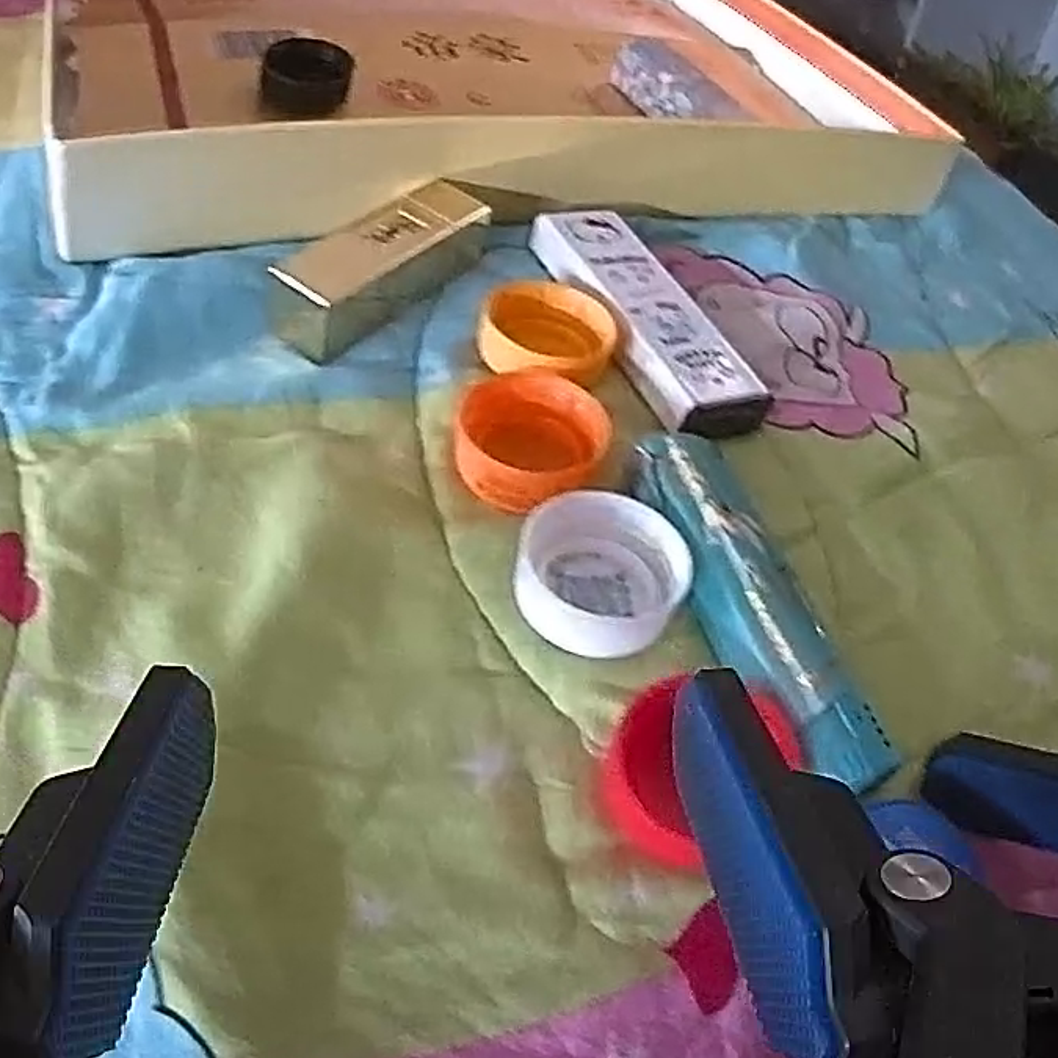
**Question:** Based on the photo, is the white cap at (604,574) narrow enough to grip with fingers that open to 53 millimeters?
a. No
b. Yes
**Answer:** b

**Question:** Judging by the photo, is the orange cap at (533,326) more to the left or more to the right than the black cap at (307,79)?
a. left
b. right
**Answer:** b

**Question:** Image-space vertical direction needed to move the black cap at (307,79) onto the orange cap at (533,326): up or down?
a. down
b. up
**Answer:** a

